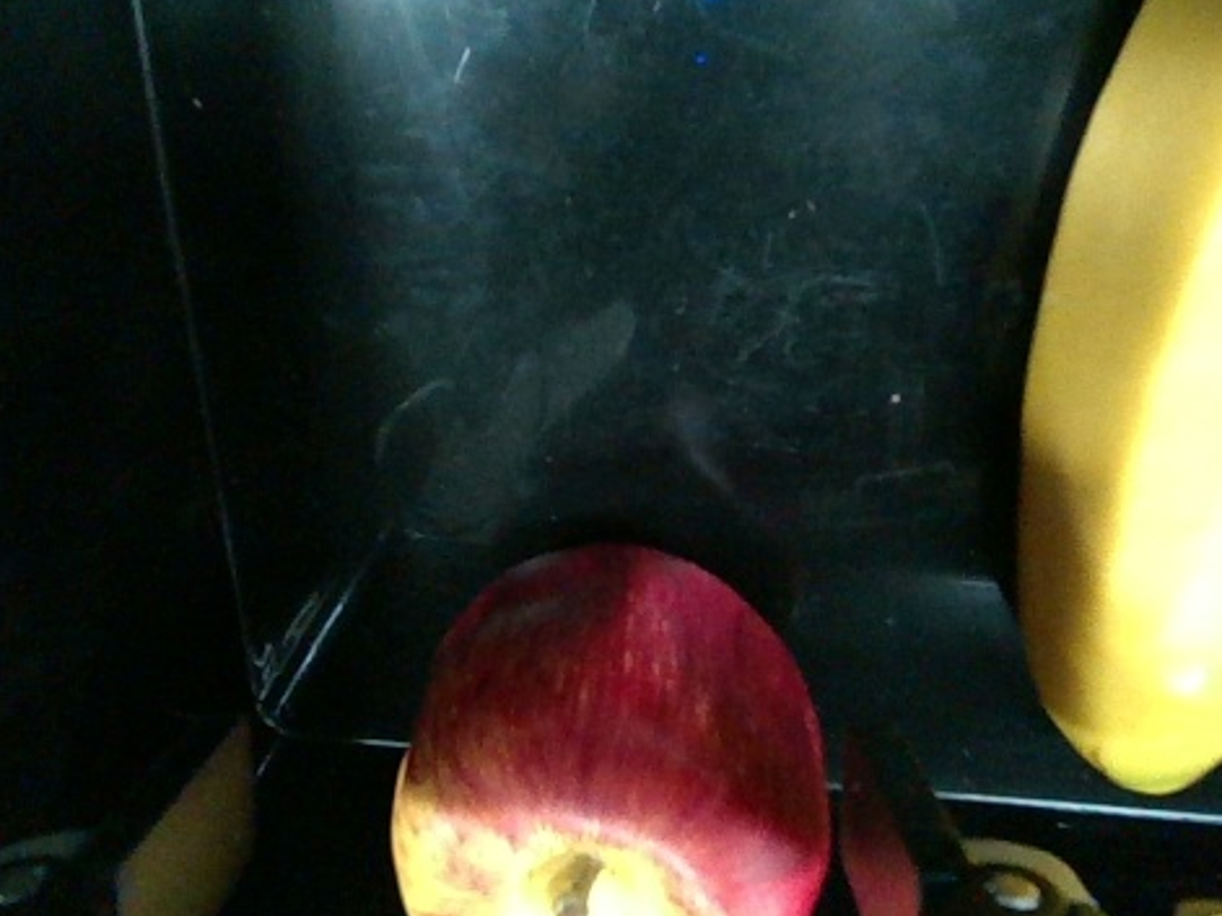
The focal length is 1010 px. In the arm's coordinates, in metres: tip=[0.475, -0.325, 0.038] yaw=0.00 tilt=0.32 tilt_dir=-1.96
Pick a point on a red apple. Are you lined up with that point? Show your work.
Red apple: at (608, 787)
Where the gripper would land: (547, 775)
Gap right in the image ≈ 0.013 m
Gap up in the image ≈ 0.019 m
Image right, in the arm's axes = (cos(yaw), sin(yaw)) = (cos(0.00), sin(0.00)) = (1.000, 0.000)
Image up, in the arm's axes = (-sin(yaw), cos(yaw)) = (0.000, 1.000)
Move = gap right × image right + gap up × image up = 0.013 × (1.000, 0.000) + 0.019 × (0.000, 1.000) = (0.013, 0.019) m
Goal = tip + move = (0.475, -0.325) + (0.013, 0.019) = (0.488, -0.306) m
Length of the move = √(0.013² + 0.019²) = 0.023 m
Lined up (within 0.02 m)? 0.023 ≥ 0.02, so no
